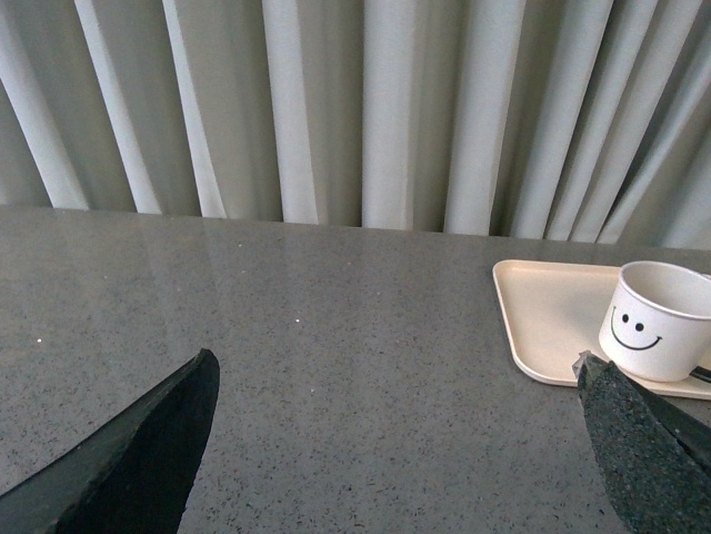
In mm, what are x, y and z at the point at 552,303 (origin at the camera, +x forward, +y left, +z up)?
(530, -238, -35)

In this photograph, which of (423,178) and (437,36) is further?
(423,178)

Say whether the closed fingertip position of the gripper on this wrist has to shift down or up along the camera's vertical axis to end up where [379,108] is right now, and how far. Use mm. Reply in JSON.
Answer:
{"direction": "up", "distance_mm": 242}

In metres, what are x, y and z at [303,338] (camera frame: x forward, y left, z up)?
(0.469, 0.054, -0.068)

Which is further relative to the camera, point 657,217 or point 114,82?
point 657,217

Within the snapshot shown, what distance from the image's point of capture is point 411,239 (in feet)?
2.200

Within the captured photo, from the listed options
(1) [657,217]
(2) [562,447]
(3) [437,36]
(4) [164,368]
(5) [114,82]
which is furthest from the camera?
(1) [657,217]

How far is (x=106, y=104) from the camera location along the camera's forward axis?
626mm

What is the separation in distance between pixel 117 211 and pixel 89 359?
391mm

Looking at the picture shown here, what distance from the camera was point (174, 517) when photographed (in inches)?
3.26

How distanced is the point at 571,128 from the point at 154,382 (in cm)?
57.4

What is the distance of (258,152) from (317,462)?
0.500 meters

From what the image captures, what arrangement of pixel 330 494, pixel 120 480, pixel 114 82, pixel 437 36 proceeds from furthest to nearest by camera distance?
pixel 114 82 → pixel 437 36 → pixel 330 494 → pixel 120 480

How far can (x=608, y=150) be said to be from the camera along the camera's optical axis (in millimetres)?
586

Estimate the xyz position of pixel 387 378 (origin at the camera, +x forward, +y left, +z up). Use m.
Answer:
(0.420, -0.031, -0.099)

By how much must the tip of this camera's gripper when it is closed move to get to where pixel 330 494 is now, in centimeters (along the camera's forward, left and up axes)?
(21.9, 2.6, -13.9)

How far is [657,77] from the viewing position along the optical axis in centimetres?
52.2

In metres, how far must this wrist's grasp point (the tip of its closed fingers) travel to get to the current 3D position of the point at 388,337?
0.374

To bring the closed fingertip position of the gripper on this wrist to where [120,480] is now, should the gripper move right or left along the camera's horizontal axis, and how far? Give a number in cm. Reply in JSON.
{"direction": "left", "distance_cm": 4.4}

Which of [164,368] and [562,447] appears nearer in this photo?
[562,447]

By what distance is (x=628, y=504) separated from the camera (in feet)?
0.273

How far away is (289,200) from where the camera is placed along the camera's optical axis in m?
0.701

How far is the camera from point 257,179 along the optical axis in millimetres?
719

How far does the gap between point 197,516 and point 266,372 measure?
0.144 metres

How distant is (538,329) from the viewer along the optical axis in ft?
1.595

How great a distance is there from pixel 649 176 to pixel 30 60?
870mm

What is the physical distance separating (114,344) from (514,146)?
0.580 metres
